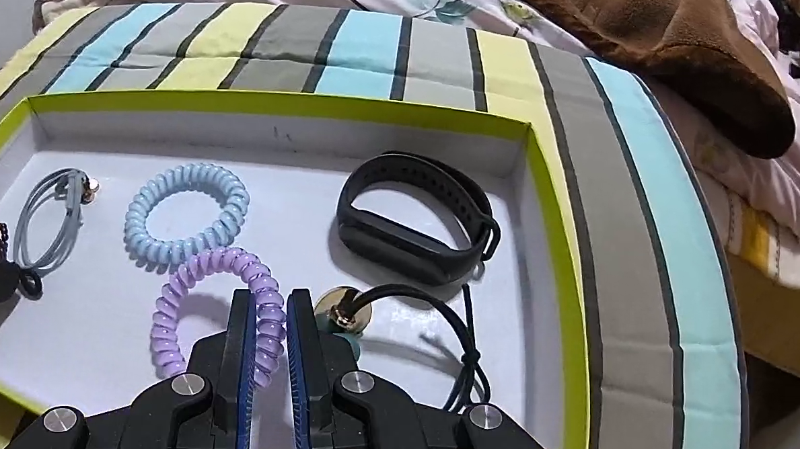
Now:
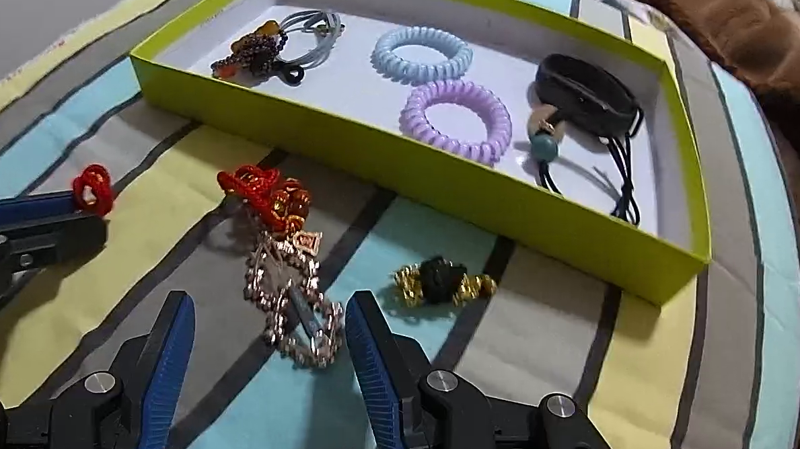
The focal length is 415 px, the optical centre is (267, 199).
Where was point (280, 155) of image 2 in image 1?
hidden
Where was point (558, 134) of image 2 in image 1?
[359, 323]
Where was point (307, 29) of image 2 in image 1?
[59, 194]
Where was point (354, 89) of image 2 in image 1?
[101, 294]
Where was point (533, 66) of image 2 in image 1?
[340, 182]
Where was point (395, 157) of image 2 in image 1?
hidden
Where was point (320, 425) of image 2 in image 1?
out of view
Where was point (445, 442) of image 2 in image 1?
on the gripper
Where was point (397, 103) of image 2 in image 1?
[152, 308]
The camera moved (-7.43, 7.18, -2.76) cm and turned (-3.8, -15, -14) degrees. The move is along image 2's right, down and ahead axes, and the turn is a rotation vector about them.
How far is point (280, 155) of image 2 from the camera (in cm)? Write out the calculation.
In image 1: hidden, so can't triangulate
Depth ~ 18.1 cm
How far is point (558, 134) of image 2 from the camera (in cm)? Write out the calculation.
In image 1: (359, 323)
Lens distortion: too large to triangulate
Depth ~ 14.9 cm
